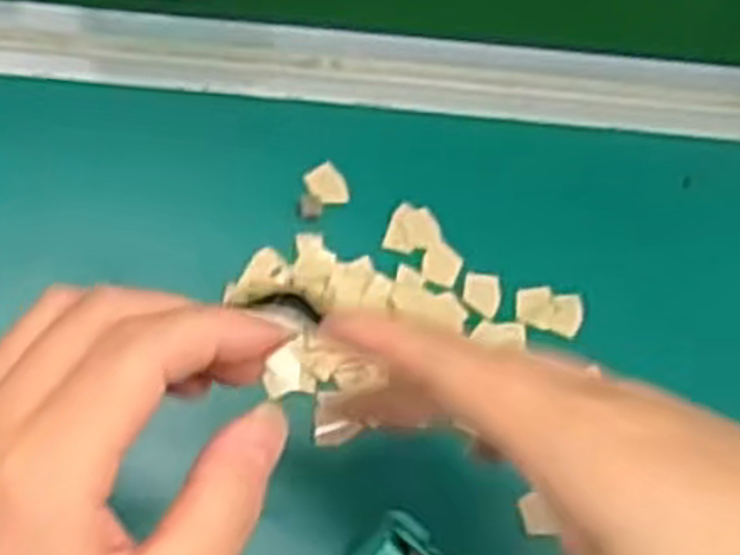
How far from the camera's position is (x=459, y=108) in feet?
1.586

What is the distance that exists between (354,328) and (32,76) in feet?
0.653

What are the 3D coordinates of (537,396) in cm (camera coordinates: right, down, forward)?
(3.9, 3.1, 30.0)

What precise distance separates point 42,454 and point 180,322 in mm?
47

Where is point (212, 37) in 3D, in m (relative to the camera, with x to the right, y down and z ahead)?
(-0.067, -0.100, 0.459)

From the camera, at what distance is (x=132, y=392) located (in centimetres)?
25.1

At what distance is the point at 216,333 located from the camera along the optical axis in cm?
26.5

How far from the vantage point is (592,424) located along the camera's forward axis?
29.6cm

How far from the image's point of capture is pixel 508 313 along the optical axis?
450 mm

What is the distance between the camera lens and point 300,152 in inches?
17.71

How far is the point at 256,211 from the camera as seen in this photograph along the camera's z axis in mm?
436

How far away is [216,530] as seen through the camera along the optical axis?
0.866ft

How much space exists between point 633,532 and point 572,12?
327mm

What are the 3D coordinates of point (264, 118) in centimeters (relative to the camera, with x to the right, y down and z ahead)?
(-4.4, -6.5, 45.4)

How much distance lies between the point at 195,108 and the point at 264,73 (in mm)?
32

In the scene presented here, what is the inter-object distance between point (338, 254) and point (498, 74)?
113 millimetres

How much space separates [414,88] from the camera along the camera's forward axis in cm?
47.7
